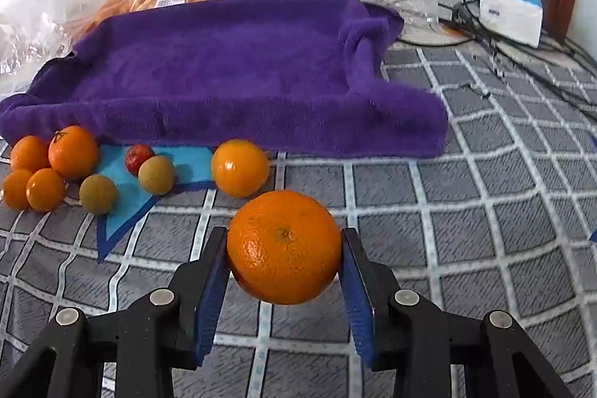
Judging by eye, the purple towel is 0.276 m from the camera.
The range from the camera to the grey checked cloth is 0.156 m.
The width across the round orange at (284, 241) works out to 0.038 m.
The camera sees the round orange at (284, 241) at a depth of 0.100 m.
